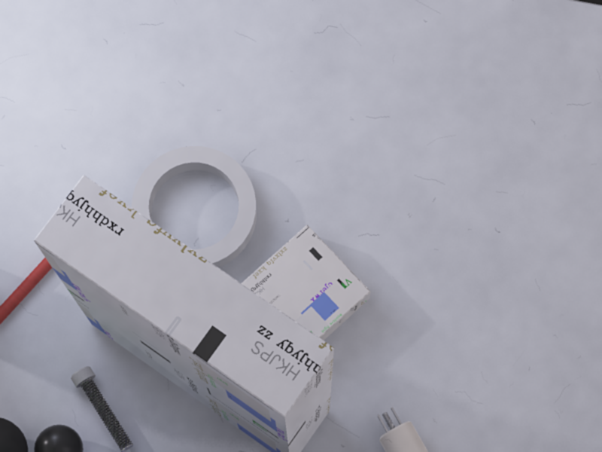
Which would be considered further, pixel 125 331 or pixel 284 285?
pixel 284 285

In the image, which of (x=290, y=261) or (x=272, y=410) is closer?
(x=272, y=410)

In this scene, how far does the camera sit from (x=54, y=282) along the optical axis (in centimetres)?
140.2

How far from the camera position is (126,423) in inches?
54.04

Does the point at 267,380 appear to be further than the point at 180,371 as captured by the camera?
No

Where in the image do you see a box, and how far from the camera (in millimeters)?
(190,319), 1085 millimeters

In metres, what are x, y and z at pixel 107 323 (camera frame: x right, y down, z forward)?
(-0.150, 0.076, 1.286)

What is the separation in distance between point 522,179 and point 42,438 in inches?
18.08

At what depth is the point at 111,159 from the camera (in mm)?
1429

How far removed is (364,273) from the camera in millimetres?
1402

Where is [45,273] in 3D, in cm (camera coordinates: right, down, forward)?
(-21.6, 4.0, 139.7)

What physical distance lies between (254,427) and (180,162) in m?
0.26

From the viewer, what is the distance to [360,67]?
144.7cm

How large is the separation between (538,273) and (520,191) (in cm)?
7.3

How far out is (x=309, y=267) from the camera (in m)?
1.37

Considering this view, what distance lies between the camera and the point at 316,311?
1363 mm

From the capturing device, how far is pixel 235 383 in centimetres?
108.3

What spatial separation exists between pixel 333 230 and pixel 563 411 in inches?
9.65
